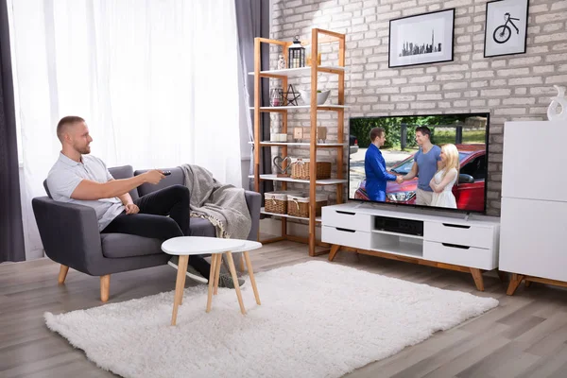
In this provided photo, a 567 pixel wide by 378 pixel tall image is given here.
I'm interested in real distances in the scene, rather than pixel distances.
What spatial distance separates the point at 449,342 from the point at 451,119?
5.86 feet

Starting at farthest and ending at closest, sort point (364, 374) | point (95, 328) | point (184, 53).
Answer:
point (184, 53), point (95, 328), point (364, 374)

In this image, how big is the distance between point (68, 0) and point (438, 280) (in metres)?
3.51

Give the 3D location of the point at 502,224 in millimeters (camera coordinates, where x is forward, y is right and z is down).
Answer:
(3467, 1408, 228)

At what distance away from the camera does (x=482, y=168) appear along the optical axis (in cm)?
372

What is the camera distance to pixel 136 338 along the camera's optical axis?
260 cm

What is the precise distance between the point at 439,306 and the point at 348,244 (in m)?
1.27

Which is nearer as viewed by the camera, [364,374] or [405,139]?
[364,374]

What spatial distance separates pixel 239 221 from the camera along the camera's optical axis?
13.0 feet

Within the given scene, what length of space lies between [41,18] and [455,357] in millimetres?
3709

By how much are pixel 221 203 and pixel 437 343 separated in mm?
2109

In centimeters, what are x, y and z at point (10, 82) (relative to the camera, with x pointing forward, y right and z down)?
(392, -198, -77)

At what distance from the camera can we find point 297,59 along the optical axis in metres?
4.88

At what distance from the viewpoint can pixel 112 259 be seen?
10.8 ft

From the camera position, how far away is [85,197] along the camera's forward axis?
3.23 metres

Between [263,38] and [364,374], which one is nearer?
[364,374]

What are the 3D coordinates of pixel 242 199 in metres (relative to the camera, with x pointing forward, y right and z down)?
(4.08, -0.31, 0.08)

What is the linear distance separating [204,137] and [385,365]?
327cm

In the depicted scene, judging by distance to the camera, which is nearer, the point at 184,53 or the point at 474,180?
the point at 474,180

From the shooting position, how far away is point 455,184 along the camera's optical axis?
3.87 m

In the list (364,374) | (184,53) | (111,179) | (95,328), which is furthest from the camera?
(184,53)

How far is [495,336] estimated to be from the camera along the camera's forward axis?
8.87 ft

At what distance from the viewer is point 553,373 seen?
229 centimetres
